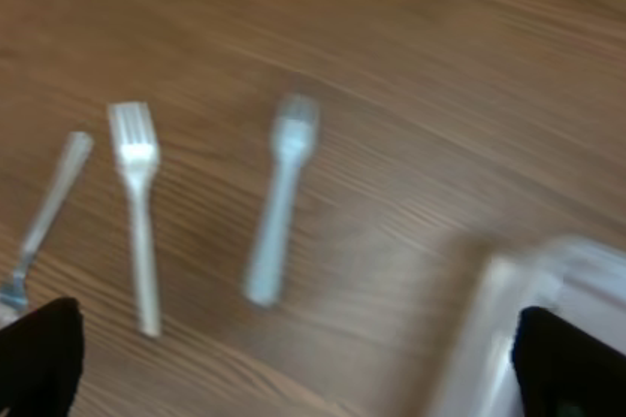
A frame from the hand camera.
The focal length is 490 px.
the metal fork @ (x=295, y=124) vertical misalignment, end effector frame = Down by 3.0 inches.
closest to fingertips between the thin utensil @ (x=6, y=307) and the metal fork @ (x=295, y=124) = The metal fork.
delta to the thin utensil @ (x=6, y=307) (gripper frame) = Left by 8.4 inches, then down by 7.2 inches, then forward by 7.5 inches.
